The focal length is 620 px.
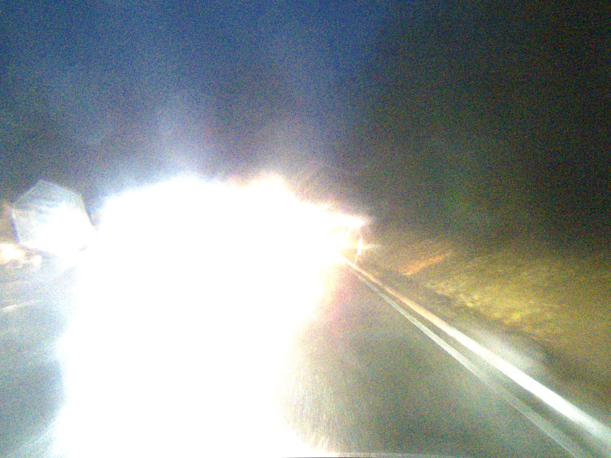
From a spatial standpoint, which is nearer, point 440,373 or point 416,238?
point 440,373

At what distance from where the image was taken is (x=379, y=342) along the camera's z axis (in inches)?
329

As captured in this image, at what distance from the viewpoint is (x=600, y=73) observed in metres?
14.0

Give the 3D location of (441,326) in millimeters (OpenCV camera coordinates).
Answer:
(2249, 1536, 10105)

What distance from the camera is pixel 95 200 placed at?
2225 inches

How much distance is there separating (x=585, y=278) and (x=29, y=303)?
9964mm

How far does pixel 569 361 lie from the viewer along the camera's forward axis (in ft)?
22.4

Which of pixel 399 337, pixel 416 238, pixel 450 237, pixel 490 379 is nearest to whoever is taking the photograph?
pixel 490 379

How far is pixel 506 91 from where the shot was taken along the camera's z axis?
2188 cm

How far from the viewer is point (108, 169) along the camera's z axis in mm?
55515

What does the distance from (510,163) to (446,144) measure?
696 centimetres

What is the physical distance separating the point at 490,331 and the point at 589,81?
10.2 metres

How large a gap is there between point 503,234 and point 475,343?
11420 millimetres

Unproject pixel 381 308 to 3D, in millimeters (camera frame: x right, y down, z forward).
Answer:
(1528, 1512, 12321)

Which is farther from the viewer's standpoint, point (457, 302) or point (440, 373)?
point (457, 302)

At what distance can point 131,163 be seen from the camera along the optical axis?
191 feet

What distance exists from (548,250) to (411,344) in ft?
20.3

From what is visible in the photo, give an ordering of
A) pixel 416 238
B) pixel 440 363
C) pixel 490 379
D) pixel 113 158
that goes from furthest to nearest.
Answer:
1. pixel 113 158
2. pixel 416 238
3. pixel 440 363
4. pixel 490 379

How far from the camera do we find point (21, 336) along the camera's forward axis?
8836 mm

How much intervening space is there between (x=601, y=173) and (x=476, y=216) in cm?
957

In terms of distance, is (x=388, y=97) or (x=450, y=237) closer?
(x=450, y=237)

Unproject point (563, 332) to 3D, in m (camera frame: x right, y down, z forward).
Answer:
(3.49, 1.33, 8.23)

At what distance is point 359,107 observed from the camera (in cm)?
5105
